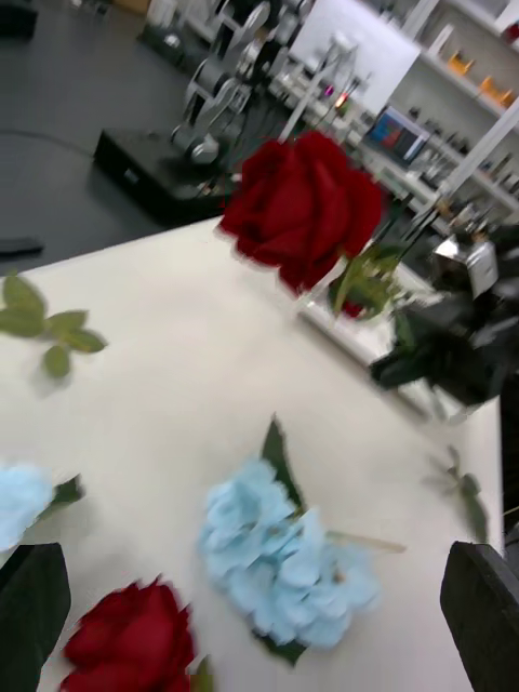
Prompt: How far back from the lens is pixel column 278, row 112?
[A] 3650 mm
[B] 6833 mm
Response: [A] 3650 mm

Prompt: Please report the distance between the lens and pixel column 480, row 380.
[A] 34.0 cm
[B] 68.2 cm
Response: [A] 34.0 cm

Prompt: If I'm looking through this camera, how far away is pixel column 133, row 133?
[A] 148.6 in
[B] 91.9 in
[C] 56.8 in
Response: [B] 91.9 in

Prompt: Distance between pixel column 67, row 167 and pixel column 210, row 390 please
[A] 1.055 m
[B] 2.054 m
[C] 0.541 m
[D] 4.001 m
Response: [B] 2.054 m

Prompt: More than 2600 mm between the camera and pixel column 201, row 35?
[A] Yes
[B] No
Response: [A] Yes

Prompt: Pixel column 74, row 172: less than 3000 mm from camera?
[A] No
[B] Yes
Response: [B] Yes

